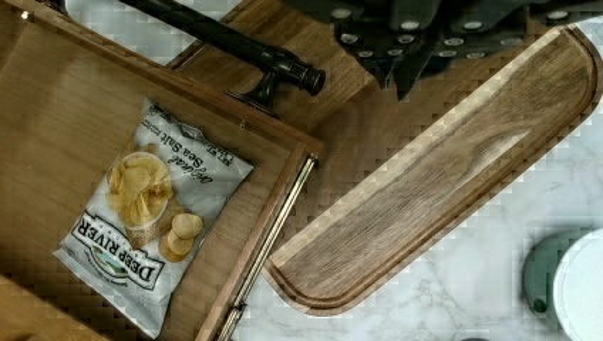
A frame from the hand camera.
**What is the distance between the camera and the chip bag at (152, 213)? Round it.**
39 centimeters

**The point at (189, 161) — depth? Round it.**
39 centimeters

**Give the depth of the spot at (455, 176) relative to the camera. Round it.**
43 centimeters

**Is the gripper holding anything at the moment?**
No, it looks empty.

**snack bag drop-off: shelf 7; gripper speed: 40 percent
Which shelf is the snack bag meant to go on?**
It should go on shelf 7.

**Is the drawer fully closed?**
No, it's open.

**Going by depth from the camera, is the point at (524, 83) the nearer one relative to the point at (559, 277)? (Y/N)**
N

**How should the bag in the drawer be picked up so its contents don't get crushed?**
Pinch it gently by a sealed end rather than squeezing the middle.

